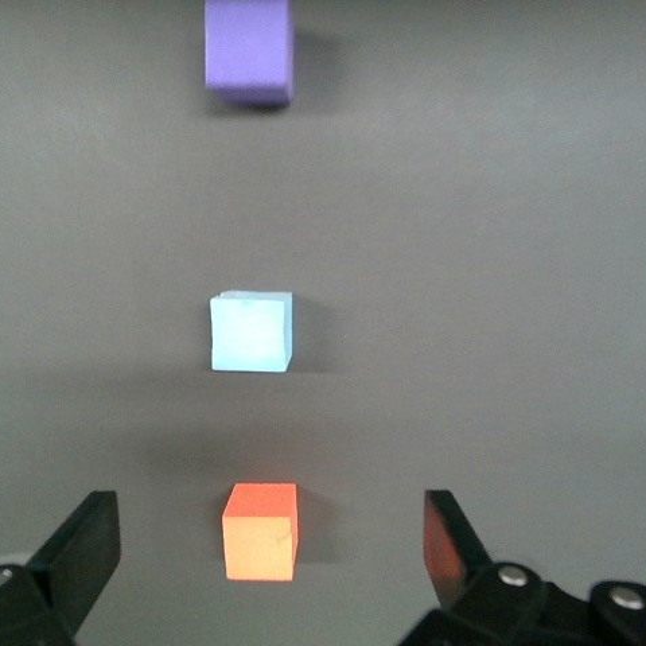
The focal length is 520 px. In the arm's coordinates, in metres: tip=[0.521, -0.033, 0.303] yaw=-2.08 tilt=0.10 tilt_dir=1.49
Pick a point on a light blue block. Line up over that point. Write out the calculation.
Light blue block: pixel (252, 322)
Going straight down, the gripper lands at: (311, 336)
Offset right in the picture ≈ -0.044 m
Offset up in the picture ≈ 0.023 m
Picture right, in the arm's axes = (cos(yaw), sin(yaw)) = (cos(-2.08), sin(-2.08)) = (-0.487, -0.873)
Picture up, in the arm's axes = (-sin(yaw), cos(yaw)) = (0.873, -0.487)
Move = offset right · picture right + offset up · picture up = -0.044 · (-0.487, -0.873) + 0.023 · (0.873, -0.487) = (0.042, 0.027) m
Goal = tip + move = (0.521, -0.033) + (0.042, 0.027) = (0.563, -0.006) m
Distance to move = √(0.042² + 0.027²) = 0.050 m
Lined up already (within 0.02 m)? 0.050 ≥ 0.02, so no
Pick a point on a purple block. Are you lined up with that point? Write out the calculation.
Purple block: pixel (248, 32)
Going straight down, the gripper lands at: (311, 336)
Offset right in the picture ≈ -0.042 m
Offset up in the picture ≈ 0.237 m
Picture right, in the arm's axes = (cos(yaw), sin(yaw)) = (cos(-2.08), sin(-2.08)) = (-0.487, -0.873)
Picture up, in the arm's axes = (-sin(yaw), cos(yaw)) = (0.873, -0.487)
Move = offset right · picture right + offset up · picture up = -0.042 · (-0.487, -0.873) + 0.237 · (0.873, -0.487) = (0.227, -0.079) m
Goal = tip + move = (0.521, -0.033) + (0.227, -0.079) = (0.748, -0.112) m
Distance to move = √(0.227² + (-0.079)²) = 0.240 m
Lined up (within 0.02 m)? 0.240 ≥ 0.02, so no
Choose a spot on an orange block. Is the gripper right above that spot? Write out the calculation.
Orange block: pixel (260, 514)
Going straight down, the gripper lands at: (311, 336)
Offset right in the picture ≈ -0.044 m
Offset up in the picture ≈ -0.152 m
Picture right, in the arm's axes = (cos(yaw), sin(yaw)) = (cos(-2.08), sin(-2.08)) = (-0.487, -0.873)
Picture up, in the arm's axes = (-sin(yaw), cos(yaw)) = (0.873, -0.487)
Move = offset right · picture right + offset up · picture up = -0.044 · (-0.487, -0.873) + (-0.152) · (0.873, -0.487) = (-0.111, 0.112) m
Goal = tip + move = (0.521, -0.033) + (-0.111, 0.112) = (0.410, 0.079) m
Distance to move = √((-0.111)² + 0.112²) = 0.158 m
Lined up (within 0.02 m)? 0.158 ≥ 0.02, so no
